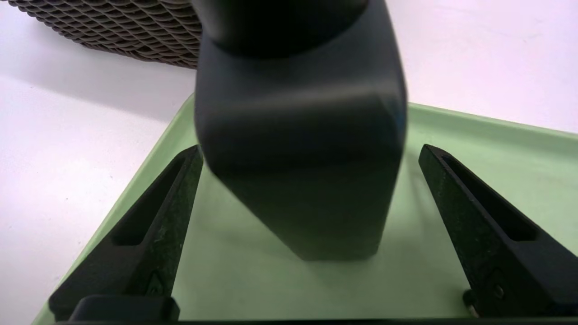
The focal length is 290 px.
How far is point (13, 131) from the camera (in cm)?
22.5
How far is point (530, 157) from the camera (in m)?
0.134
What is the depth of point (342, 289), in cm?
12.5
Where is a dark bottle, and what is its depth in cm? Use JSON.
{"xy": [300, 149], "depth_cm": 4.7}
